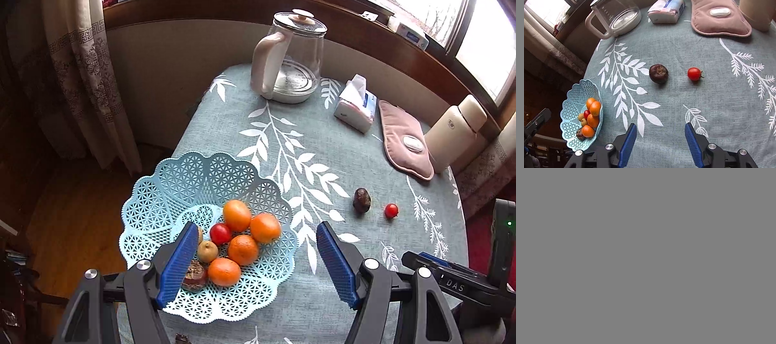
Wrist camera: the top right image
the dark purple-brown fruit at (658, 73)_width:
4.1 cm
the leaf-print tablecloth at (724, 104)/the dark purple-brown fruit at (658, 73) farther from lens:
the dark purple-brown fruit
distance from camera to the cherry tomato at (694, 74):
20.2 cm
